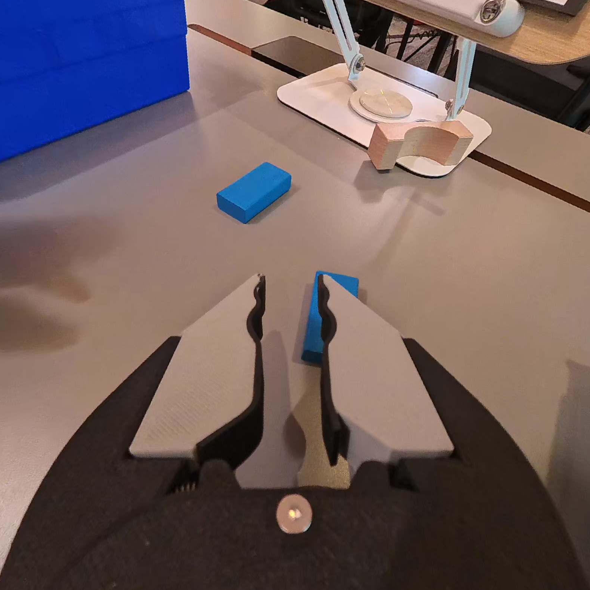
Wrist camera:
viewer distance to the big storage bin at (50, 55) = 24.0 cm.
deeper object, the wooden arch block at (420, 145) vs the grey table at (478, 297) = The wooden arch block.
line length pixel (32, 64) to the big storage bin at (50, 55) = 1.5 cm.
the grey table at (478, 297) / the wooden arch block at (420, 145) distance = 17.3 cm.
